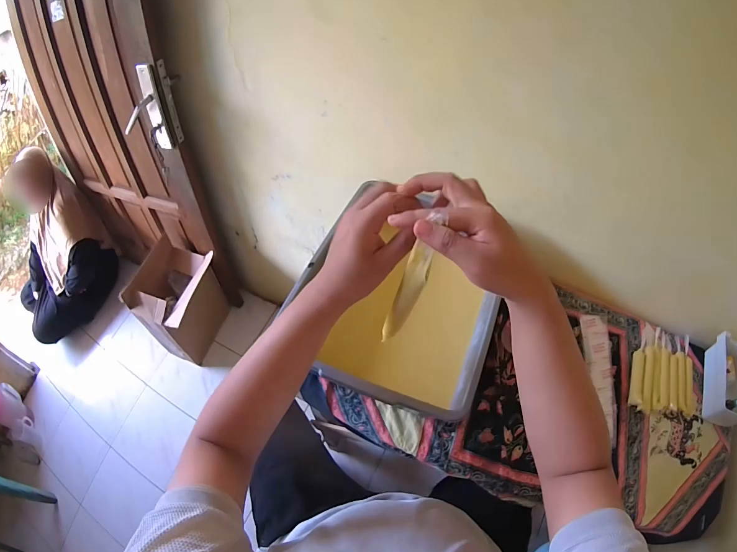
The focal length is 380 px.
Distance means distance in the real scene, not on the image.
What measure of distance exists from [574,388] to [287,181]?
81.8 cm

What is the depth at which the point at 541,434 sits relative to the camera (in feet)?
1.260

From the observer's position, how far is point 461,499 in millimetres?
864

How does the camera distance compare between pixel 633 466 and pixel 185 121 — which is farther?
pixel 185 121

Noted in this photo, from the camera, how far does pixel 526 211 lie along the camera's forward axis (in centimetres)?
66.9

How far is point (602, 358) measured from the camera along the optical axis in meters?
0.644

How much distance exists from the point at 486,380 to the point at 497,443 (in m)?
0.119

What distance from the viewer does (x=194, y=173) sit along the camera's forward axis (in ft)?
3.605

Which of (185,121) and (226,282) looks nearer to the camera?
(185,121)

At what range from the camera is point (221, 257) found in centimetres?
136.9

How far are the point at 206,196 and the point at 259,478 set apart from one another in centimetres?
89.4

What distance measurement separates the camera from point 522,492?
52.4 cm

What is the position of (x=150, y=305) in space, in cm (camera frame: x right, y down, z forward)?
(-71.3, 9.7, 109.5)

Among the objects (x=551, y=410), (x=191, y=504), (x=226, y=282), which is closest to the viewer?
(x=191, y=504)

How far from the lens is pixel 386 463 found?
1251 mm

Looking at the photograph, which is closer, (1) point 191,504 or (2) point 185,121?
(1) point 191,504

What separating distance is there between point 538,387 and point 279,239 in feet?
3.074

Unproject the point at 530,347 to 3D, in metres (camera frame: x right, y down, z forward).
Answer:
(0.168, 0.075, 0.369)

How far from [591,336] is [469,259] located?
0.509m

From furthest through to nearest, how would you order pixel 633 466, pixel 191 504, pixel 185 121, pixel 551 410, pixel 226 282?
pixel 226 282
pixel 185 121
pixel 633 466
pixel 551 410
pixel 191 504

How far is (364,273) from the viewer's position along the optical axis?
1.318 feet

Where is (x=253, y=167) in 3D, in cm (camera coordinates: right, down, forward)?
(-30.9, -28.7, 95.8)

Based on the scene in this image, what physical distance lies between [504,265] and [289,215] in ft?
2.651
